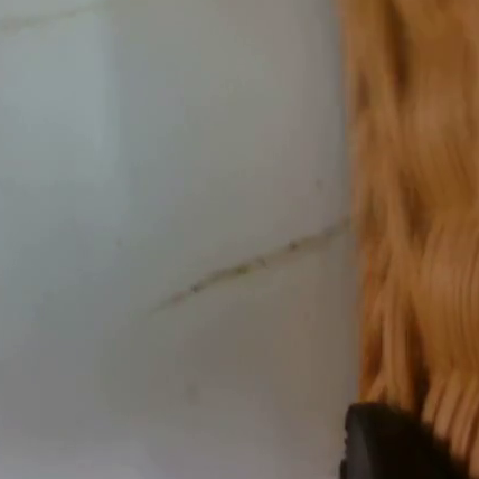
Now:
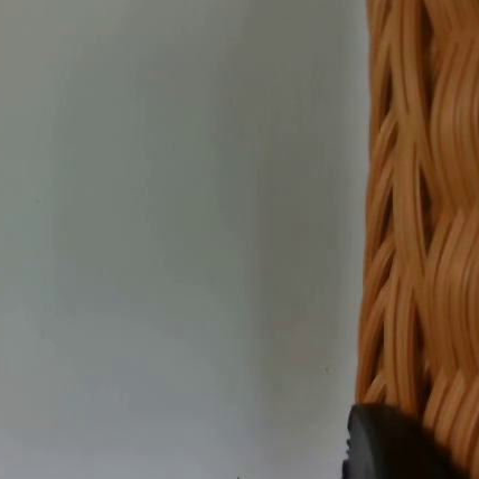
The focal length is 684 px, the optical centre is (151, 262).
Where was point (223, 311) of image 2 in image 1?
out of view
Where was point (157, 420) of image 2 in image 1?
out of view
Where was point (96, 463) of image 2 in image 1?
out of view
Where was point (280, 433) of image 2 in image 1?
out of view
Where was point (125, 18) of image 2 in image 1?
out of view
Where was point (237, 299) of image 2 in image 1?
out of view
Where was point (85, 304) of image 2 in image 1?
out of view
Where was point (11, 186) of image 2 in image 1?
out of view
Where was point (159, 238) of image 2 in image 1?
out of view
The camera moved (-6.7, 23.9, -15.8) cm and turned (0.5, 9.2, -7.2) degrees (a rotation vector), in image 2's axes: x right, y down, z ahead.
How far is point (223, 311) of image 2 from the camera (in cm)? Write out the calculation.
Same point in image 1: out of view, so can't triangulate
Depth ~ 29.4 cm
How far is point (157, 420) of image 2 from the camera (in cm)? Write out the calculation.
Same point in image 1: out of view, so can't triangulate
Depth ~ 28.4 cm
